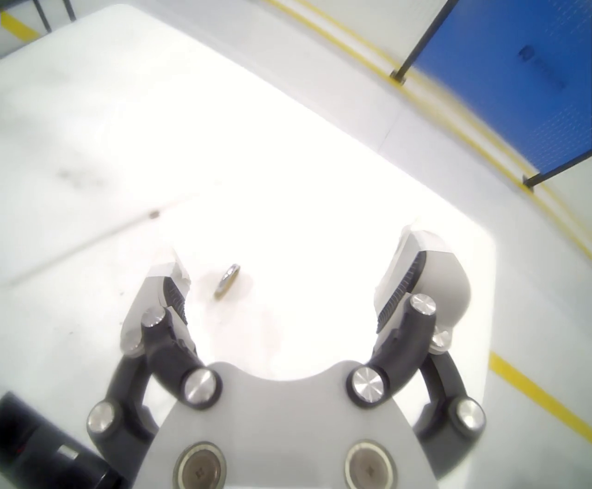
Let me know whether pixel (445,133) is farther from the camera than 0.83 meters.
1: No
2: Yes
2

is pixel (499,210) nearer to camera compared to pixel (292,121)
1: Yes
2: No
2

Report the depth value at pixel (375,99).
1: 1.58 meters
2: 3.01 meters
1

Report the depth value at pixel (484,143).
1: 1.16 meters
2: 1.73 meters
2

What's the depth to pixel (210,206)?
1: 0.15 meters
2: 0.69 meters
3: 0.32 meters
3

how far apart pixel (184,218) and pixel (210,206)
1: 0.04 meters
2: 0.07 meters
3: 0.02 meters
1

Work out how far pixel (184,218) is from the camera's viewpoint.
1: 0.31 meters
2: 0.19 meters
1

